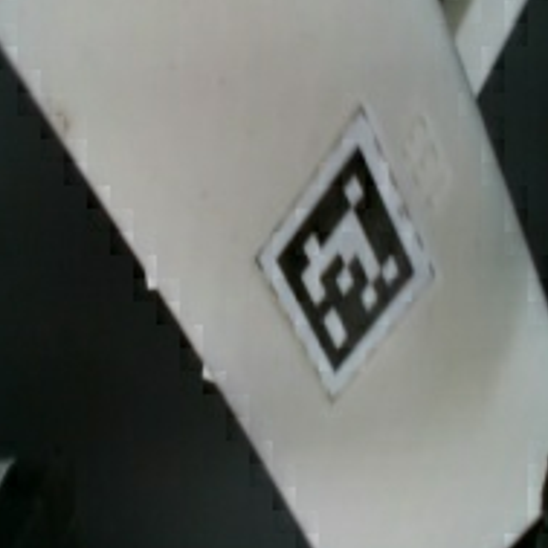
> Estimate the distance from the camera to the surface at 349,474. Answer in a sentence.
In this image, the depth of the surface at 349,474 is roughly 4.0 inches.
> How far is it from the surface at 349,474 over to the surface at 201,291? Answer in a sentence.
The estimated distance from the surface at 201,291 to the surface at 349,474 is 1.6 inches.
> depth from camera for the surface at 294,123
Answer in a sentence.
The surface at 294,123 has a depth from the camera of 3.1 inches.
